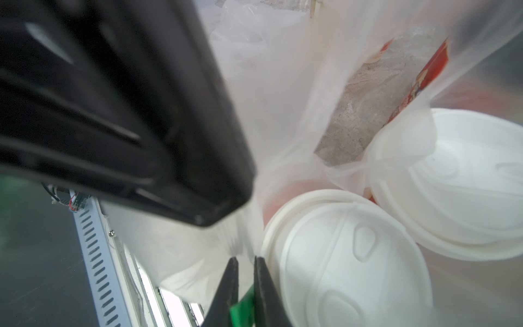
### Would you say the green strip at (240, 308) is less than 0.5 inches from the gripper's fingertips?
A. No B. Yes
A

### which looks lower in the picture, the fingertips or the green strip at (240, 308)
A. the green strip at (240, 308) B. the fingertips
A

